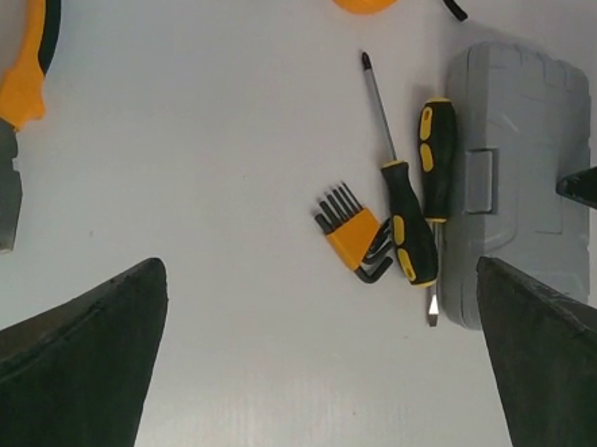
A hand reaching in from which edge of the photo is less likely to knock the screwdriver at (x=412, y=234), left or right?
A) left
B) right
-> A
Which direction, right or left, would you tug the screwdriver at (x=412, y=234) to get it nearer the middle of the image?
A) left
B) right
-> A
